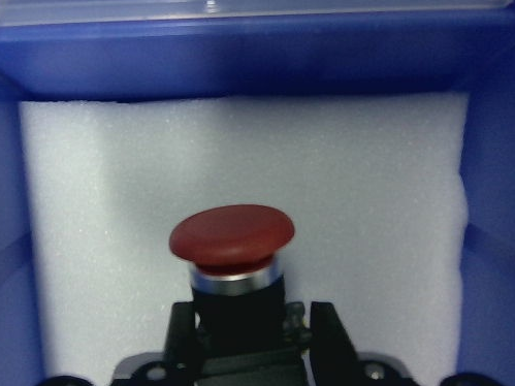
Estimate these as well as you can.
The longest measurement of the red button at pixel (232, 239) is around 0.040m.
